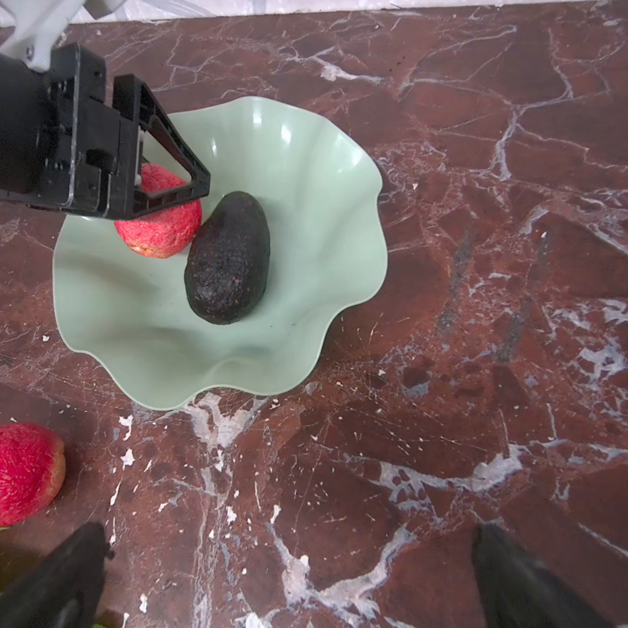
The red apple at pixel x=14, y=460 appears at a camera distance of 8 in.
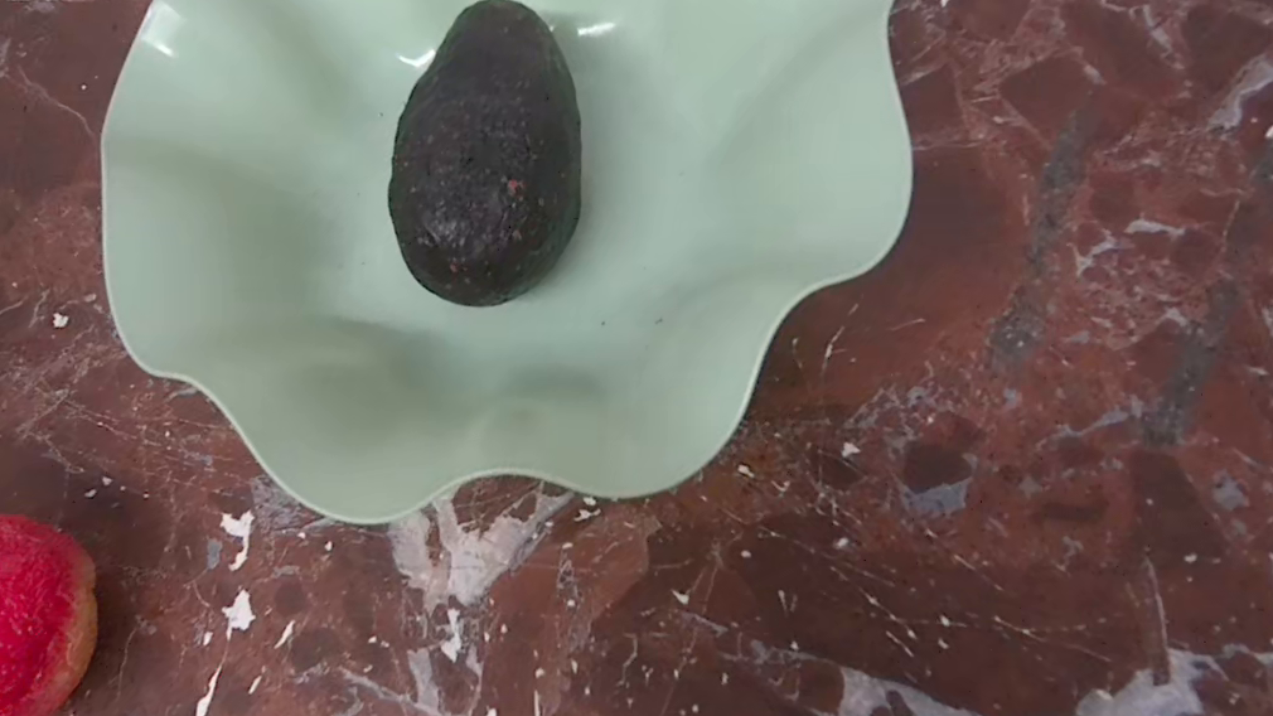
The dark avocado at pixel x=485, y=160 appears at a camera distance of 9 in.
